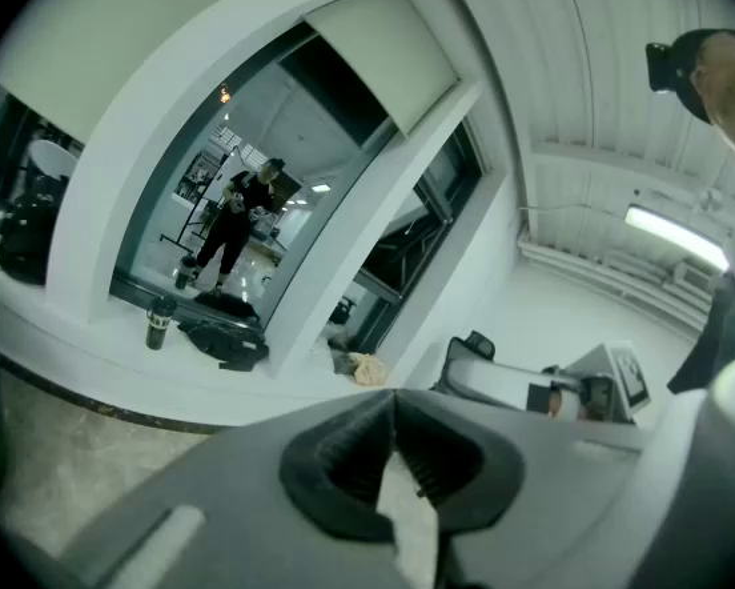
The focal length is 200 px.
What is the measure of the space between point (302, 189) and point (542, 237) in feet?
15.464

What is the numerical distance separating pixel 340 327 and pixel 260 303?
2.187 feet

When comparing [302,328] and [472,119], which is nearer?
[302,328]

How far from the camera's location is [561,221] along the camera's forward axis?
156.4 centimetres

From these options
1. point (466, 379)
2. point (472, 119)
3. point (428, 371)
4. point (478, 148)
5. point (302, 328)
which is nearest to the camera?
point (466, 379)

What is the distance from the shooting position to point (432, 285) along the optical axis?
1407 mm

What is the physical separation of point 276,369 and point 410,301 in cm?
101.3

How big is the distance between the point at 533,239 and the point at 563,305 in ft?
2.930

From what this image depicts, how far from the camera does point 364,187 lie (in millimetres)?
931

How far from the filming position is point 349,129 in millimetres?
1045

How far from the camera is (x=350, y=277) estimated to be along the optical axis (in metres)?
0.848

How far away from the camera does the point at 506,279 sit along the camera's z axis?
2272 millimetres

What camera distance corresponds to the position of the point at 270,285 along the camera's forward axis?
120.7cm

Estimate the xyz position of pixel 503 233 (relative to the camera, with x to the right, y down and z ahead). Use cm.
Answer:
(133.3, -60.1, 167.1)

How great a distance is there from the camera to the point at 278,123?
2.746 m

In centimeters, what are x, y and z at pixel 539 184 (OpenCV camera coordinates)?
(158.5, -103.3, 133.7)

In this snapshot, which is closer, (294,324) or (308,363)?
(294,324)

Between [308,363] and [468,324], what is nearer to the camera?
[308,363]

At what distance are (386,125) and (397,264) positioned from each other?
3.416 feet

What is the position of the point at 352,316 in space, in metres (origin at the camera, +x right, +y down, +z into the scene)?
(-0.137, 0.196, 1.780)

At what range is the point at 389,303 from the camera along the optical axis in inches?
61.87

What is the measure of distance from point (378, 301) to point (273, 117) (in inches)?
145.68

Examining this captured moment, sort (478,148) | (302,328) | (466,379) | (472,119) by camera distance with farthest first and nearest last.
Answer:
(478,148)
(472,119)
(302,328)
(466,379)
